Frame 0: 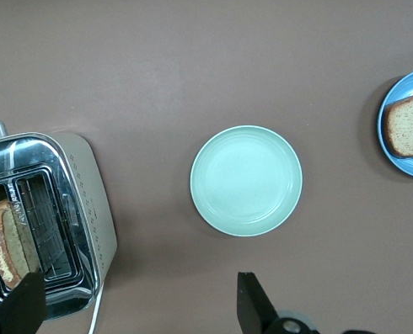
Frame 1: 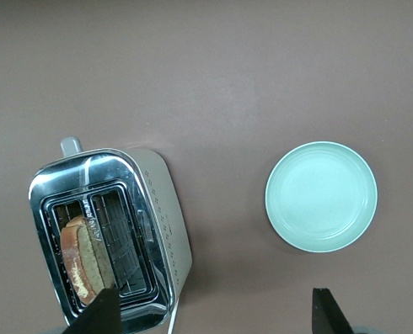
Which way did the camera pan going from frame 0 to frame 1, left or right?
left
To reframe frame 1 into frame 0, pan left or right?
right
